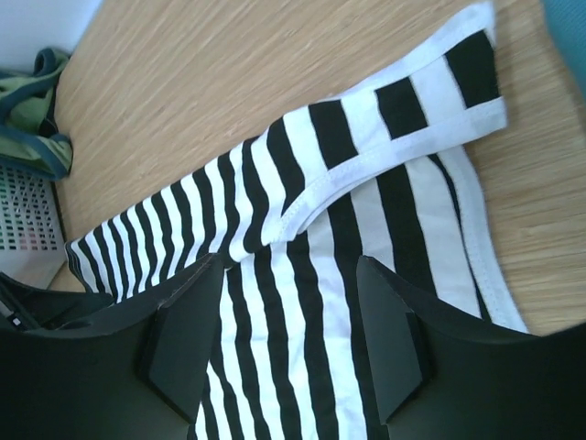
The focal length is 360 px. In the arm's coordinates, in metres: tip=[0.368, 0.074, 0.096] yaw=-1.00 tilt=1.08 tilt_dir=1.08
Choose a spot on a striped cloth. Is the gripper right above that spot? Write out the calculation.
Striped cloth: pixel (361, 171)
Going straight down, the gripper lands at: (382, 251)
Gap right in the picture ~ -0.006 m
Gap up in the picture ~ 0.046 m
Picture right, in the arm's axes = (cos(yaw), sin(yaw)) = (cos(-1.00), sin(-1.00)) = (0.540, -0.841)
Picture up, in the arm's axes = (-sin(yaw), cos(yaw)) = (0.841, 0.540)
Move = gap right * picture right + gap up * picture up = -0.006 * (0.540, -0.841) + 0.046 * (0.841, 0.540) = (0.035, 0.030) m
Target = tip + move = (0.368, 0.074) + (0.035, 0.030) = (0.403, 0.104) m
Distance to move = sqrt(0.035**2 + 0.030**2) = 0.046 m
Lined up (within 0.02 m)? 0.046 >= 0.02, so no
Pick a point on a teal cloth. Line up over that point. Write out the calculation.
Teal cloth: pixel (564, 14)
Going straight down, the gripper lands at: (382, 251)
Gap right in the picture ~ 0.087 m
Gap up in the picture ~ 0.095 m
Picture right, in the arm's axes = (cos(yaw), sin(yaw)) = (cos(-1.00), sin(-1.00)) = (0.540, -0.841)
Picture up, in the arm's axes = (-sin(yaw), cos(yaw)) = (0.841, 0.540)
Move = gap right * picture right + gap up * picture up = 0.087 * (0.540, -0.841) + 0.095 * (0.841, 0.540) = (0.127, -0.022) m
Target = tip + move = (0.368, 0.074) + (0.127, -0.022) = (0.495, 0.052) m
Distance to move = sqrt(0.127**2 + (-0.022)**2) = 0.129 m
Lined up already (within 0.02 m)? 0.129 >= 0.02, so no
